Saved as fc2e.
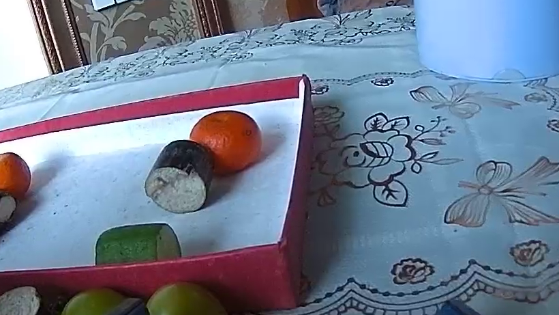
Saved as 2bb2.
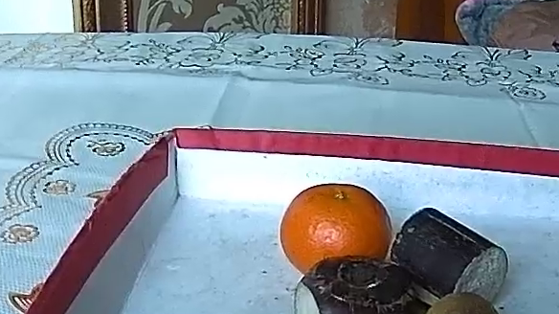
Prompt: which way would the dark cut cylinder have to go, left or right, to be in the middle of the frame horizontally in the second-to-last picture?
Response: right

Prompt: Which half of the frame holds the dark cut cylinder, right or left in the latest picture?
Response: right

